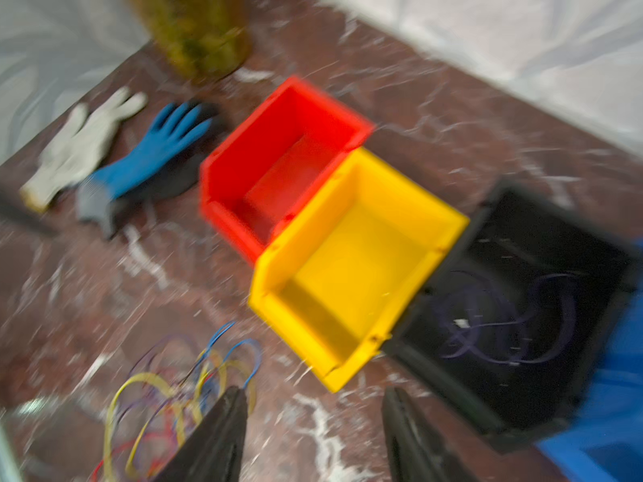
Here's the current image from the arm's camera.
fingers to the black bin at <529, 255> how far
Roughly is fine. 294mm
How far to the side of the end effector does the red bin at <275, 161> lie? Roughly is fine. left 55mm
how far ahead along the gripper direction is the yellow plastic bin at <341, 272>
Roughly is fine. 202mm
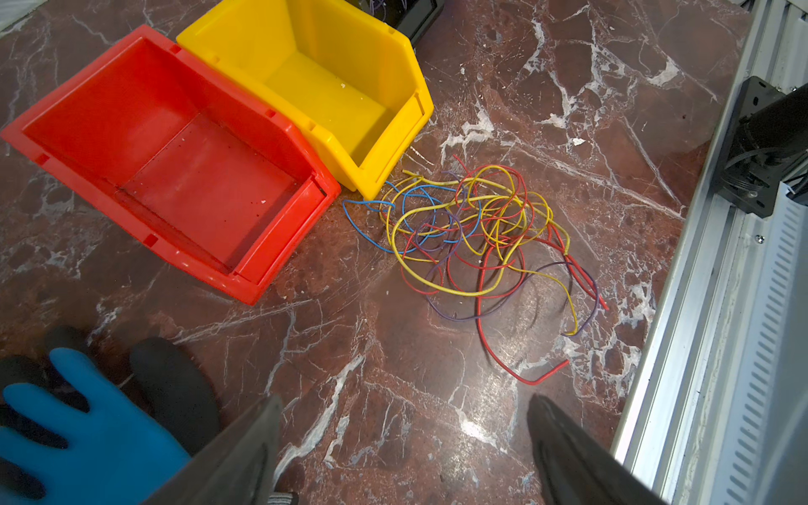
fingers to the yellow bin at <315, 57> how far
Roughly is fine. 345mm
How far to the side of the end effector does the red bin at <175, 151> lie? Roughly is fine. left 220mm
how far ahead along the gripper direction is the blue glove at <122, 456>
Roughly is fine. 47mm
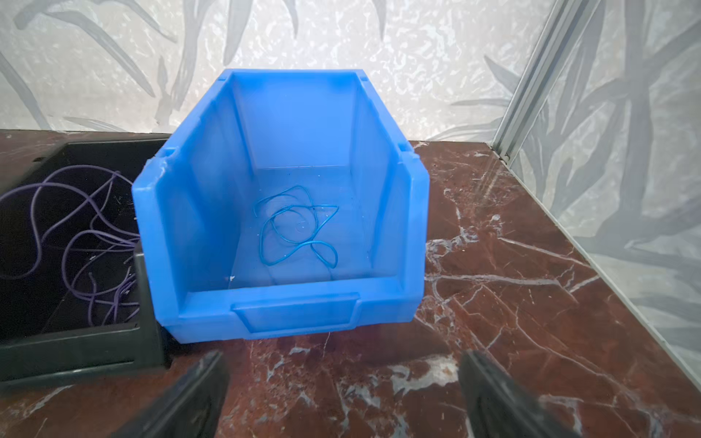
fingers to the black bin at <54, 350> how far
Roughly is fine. 167mm
